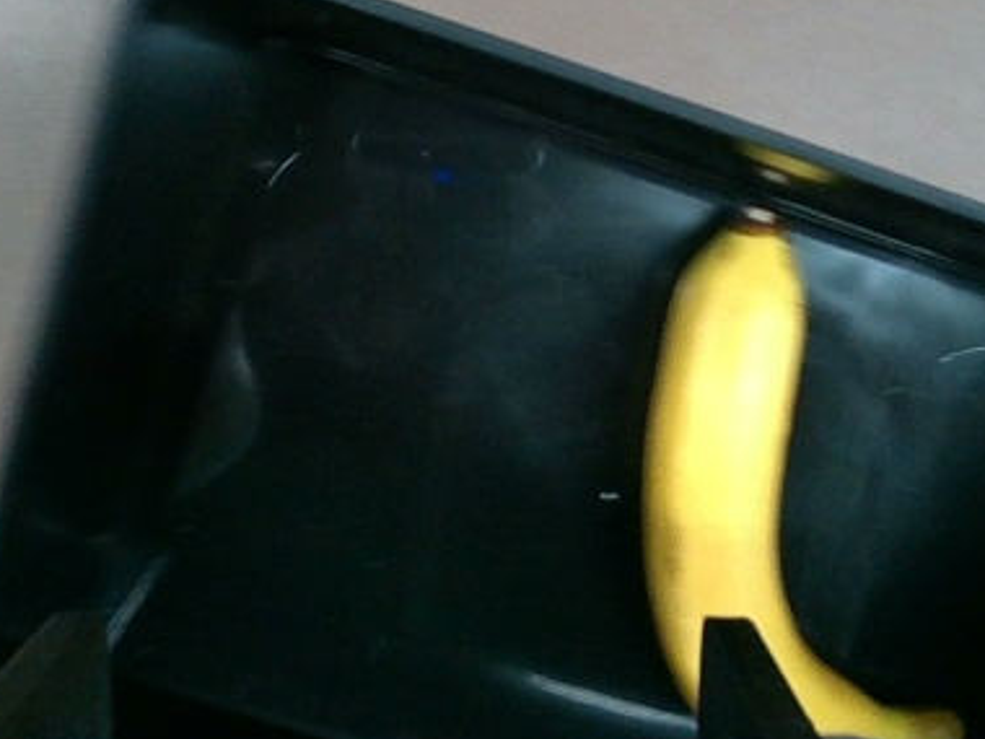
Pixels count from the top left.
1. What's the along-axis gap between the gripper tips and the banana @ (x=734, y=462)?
12.7 centimetres
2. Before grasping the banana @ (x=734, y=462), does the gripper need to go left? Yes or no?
No
